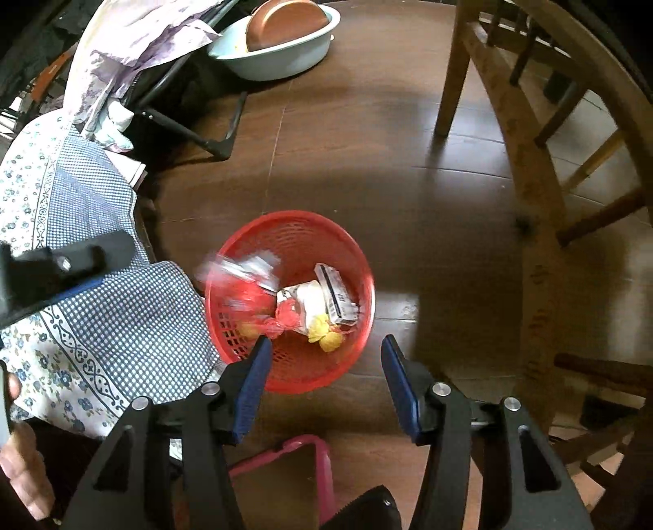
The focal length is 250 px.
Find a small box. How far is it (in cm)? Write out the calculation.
Location: (336, 295)
Opposite edges: (327, 265), (348, 327)
Apparent span = √((348 − 327)² + (327 − 265)²) = 65 px
Physical span ≈ 10.3 cm
Depth = focal length × physical span / apparent span = 250 × 10.3 / 65 = 39.6 cm
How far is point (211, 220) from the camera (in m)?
0.52
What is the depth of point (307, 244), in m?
0.34
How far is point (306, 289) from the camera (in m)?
0.38
